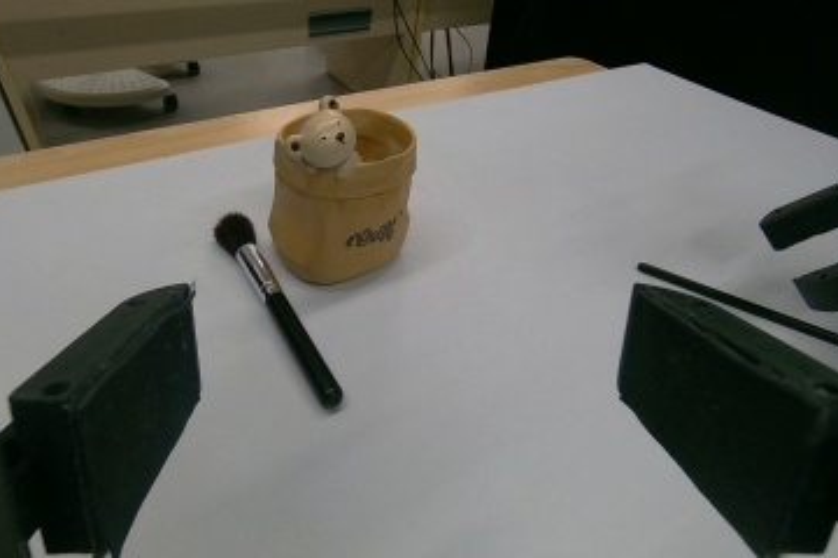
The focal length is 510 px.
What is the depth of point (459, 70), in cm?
198.3
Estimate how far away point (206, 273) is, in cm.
30.1
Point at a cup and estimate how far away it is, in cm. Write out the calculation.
Location: (343, 198)
Endpoints: (276, 184), (408, 200)
Span in pixels = √((408 − 276)² + (200 − 184)²) = 133 px
Physical span ≈ 7.4 cm
Depth = focal length × physical span / span in pixels = 510 × 7.4 / 133 = 28.4 cm
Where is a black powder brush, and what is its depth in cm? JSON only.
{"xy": [275, 308], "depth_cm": 26.8}
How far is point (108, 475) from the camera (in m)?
0.07
